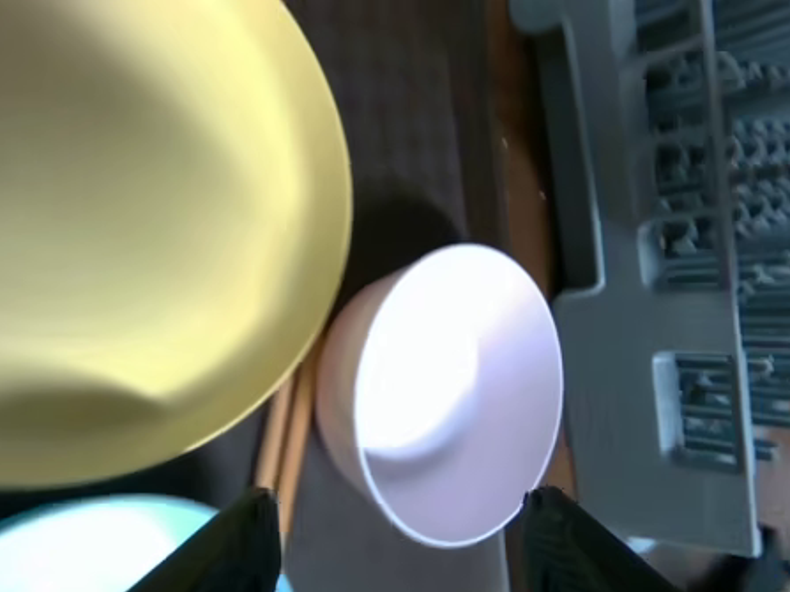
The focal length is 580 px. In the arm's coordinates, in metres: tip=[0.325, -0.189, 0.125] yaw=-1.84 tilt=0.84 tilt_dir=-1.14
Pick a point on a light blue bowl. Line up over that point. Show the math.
Light blue bowl: pixel (36, 575)
Where the gripper would land: (148, 425)
Offset right in the image: about -0.031 m
Offset up in the image: about -0.042 m
Image right, in the arm's axes = (cos(yaw), sin(yaw)) = (cos(-1.84), sin(-1.84)) = (-0.266, -0.964)
Image up, in the arm's axes = (-sin(yaw), cos(yaw)) = (0.964, -0.266)
Move = offset right * image right + offset up * image up = -0.031 * (-0.266, -0.964) + (-0.042) * (0.964, -0.266) = (-0.032, 0.041) m
Target = tip + move = (0.325, -0.189) + (-0.032, 0.041) = (0.293, -0.148) m
Distance to move = sqrt((-0.032)^2 + 0.041^2) = 0.052 m
Lined up before the move (within 0.02 m)? 0.052 >= 0.02, so no
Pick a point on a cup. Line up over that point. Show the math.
Cup: pixel (440, 384)
Where the gripper would land: (148, 425)
Offset right in the image: about 0.139 m
Offset up in the image: about 0.008 m
Image right, in the arm's axes = (cos(yaw), sin(yaw)) = (cos(-1.84), sin(-1.84)) = (-0.266, -0.964)
Image up, in the arm's axes = (-sin(yaw), cos(yaw)) = (0.964, -0.266)
Move = offset right * image right + offset up * image up = 0.139 * (-0.266, -0.964) + 0.008 * (0.964, -0.266) = (-0.029, -0.136) m
Target = tip + move = (0.325, -0.189) + (-0.029, -0.136) = (0.296, -0.325) m
Distance to move = sqrt((-0.029)^2 + (-0.136)^2) = 0.139 m
Lined up before the move (within 0.02 m)? 0.139 >= 0.02, so no
